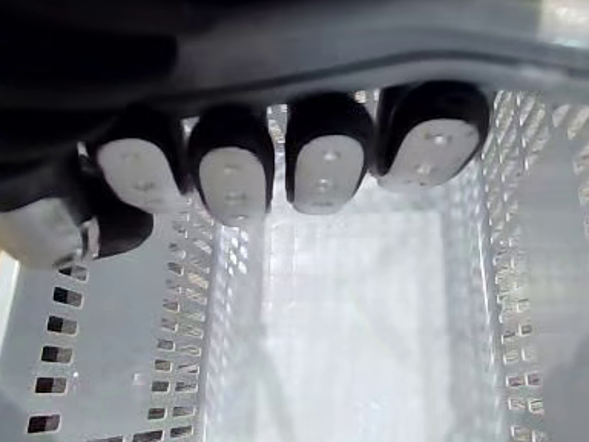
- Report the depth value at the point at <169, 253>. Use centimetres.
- Close to 30.9 cm.
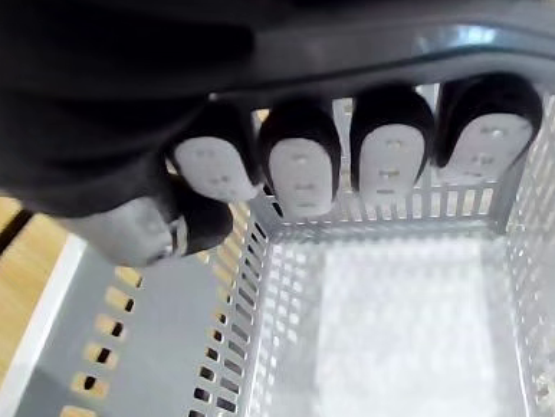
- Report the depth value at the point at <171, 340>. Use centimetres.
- Close to 27.2 cm.
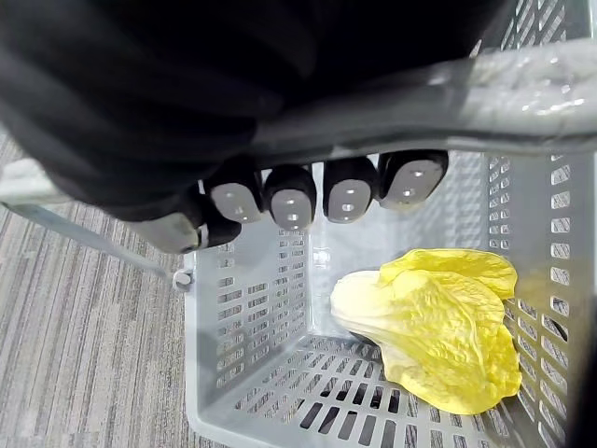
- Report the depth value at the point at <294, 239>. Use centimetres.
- Close to 34.0 cm.
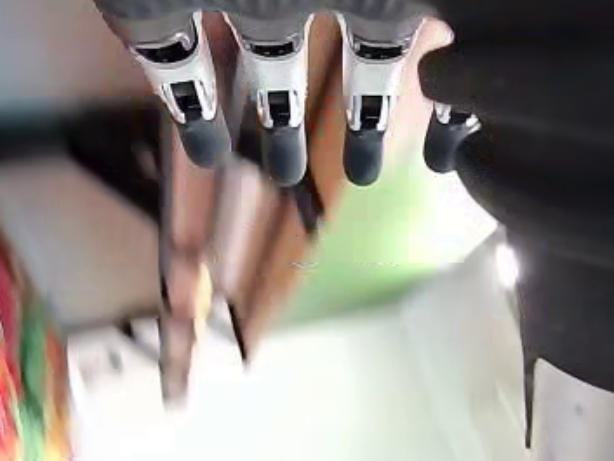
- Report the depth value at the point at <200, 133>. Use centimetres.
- Close to 16.6 cm.
